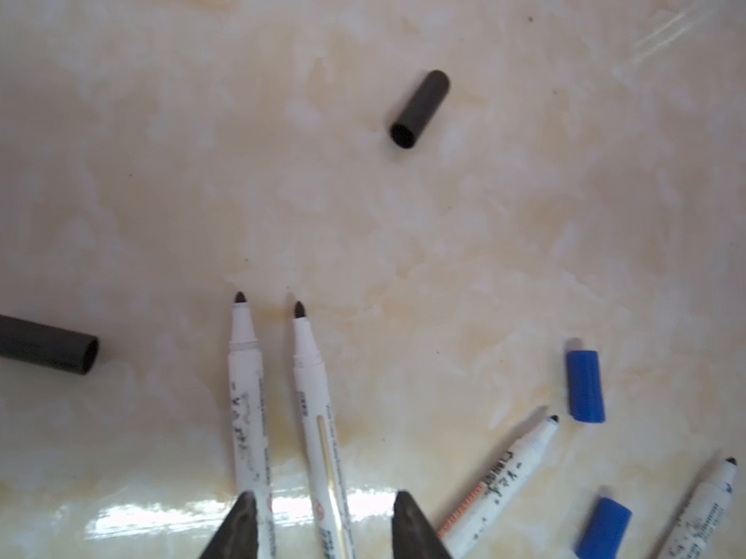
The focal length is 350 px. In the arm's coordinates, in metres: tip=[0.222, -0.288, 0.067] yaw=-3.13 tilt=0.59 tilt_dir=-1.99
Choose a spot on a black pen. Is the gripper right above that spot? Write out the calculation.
Black pen: pixel (320, 449)
Going straight down, the gripper lands at: (281, 446)
Offset right in the image ≈ 0.014 m
Offset up in the image ≈ 0.001 m
Image right, in the arm's axes = (cos(yaw), sin(yaw)) = (cos(-3.13), sin(-3.13)) = (-1.000, -0.012)
Image up, in the arm's axes = (-sin(yaw), cos(yaw)) = (0.012, -1.000)
Move = offset right · image right + offset up · image up = 0.014 · (-1.000, -0.012) + 0.001 · (0.012, -1.000) = (-0.014, -0.001) m
Goal = tip + move = (0.222, -0.288) + (-0.014, -0.001) = (0.208, -0.289) m
Distance to move = √((-0.014)² + (-0.001)²) = 0.014 m
Lined up (within 0.02 m)? 0.014 < 0.02, so yes
